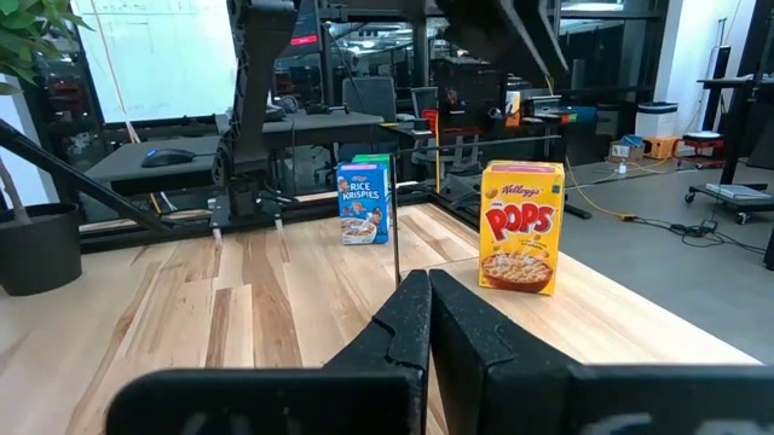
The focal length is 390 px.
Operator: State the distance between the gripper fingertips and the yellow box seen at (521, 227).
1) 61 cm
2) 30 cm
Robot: 2
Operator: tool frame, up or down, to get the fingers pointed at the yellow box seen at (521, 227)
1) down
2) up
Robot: 1
